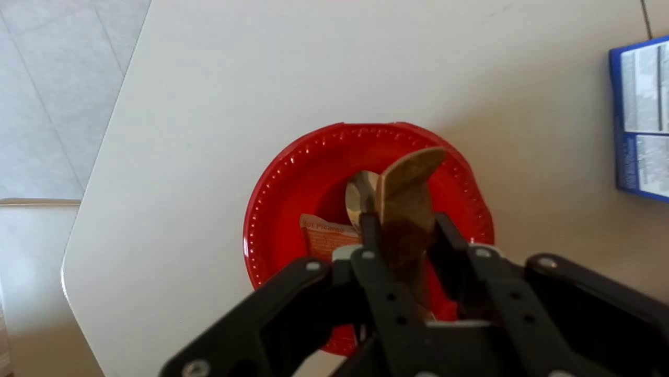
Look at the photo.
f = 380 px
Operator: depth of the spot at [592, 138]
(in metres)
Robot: Depth: 0.265 metres.
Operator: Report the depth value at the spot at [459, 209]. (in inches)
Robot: Estimated at 9.2 inches.
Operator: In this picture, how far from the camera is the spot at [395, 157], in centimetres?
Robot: Approximately 23.8 centimetres.
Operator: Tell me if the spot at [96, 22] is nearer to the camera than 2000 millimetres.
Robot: yes
